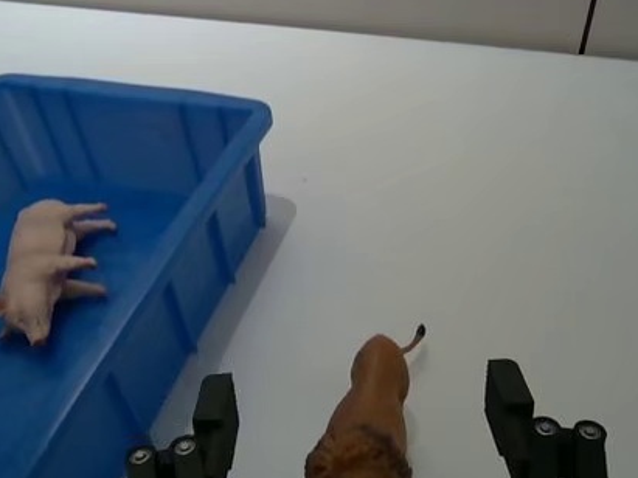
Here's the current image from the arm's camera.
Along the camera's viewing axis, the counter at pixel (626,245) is 333 millimetres out.
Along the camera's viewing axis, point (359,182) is 387 millimetres out.
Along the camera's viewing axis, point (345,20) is 547 millimetres out.
